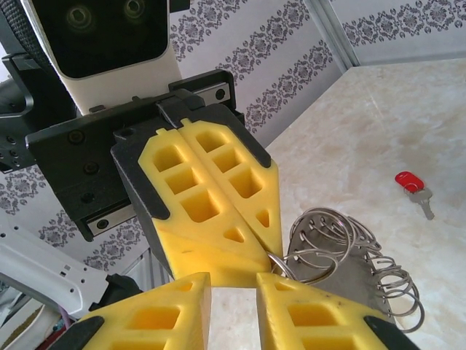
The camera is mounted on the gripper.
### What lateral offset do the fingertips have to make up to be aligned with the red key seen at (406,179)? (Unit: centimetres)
It comes to 24.7 centimetres right.

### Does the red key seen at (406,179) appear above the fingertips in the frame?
Yes.

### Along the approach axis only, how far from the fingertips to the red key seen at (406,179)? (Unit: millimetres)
About 293 millimetres, forward only.

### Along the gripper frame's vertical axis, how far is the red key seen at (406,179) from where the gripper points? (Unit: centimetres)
Move the gripper 10.4 centimetres down.

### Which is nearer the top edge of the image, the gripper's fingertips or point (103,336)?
The gripper's fingertips are nearer the top of the image than point (103,336).

